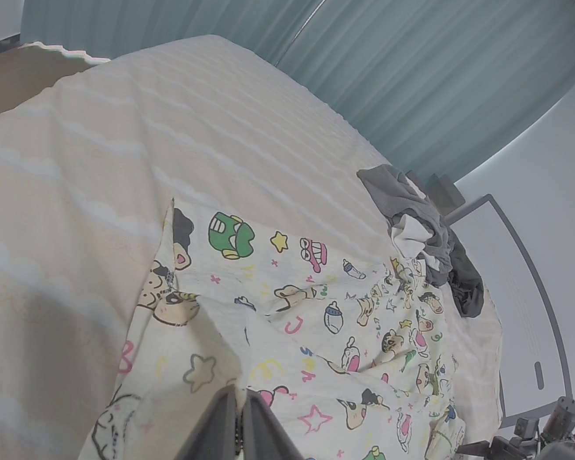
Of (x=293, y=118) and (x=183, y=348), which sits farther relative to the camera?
(x=293, y=118)

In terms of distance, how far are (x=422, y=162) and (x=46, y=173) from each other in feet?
6.93

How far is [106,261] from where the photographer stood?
0.407ft

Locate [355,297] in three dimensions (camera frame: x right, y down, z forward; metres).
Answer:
(0.084, 0.078, 0.269)

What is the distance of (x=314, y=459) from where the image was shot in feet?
0.35

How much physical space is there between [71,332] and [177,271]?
0.08 m

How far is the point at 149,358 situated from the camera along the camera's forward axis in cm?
9.2

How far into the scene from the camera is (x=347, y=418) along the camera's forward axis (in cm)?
14.5

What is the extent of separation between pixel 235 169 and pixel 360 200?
0.33m

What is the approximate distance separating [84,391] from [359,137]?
1.25 meters

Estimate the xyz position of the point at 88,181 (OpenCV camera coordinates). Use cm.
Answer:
(-16.2, -4.9, 14.8)

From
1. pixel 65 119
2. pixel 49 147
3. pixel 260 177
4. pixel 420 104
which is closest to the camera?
pixel 49 147

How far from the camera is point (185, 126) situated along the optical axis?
278 mm

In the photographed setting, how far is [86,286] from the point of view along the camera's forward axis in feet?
0.35

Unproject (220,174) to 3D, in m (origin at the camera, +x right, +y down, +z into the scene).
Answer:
(-0.076, -0.067, 0.261)

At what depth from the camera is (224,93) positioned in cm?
43.2

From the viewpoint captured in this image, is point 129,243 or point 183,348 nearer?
point 183,348

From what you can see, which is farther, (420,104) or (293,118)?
(420,104)

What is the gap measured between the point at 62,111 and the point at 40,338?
246mm

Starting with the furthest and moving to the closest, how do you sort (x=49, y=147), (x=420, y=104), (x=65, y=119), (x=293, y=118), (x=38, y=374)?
(x=420, y=104) > (x=293, y=118) > (x=65, y=119) > (x=49, y=147) > (x=38, y=374)

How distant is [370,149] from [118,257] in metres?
1.19

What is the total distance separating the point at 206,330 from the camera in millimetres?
109

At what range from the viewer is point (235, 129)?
0.35 m
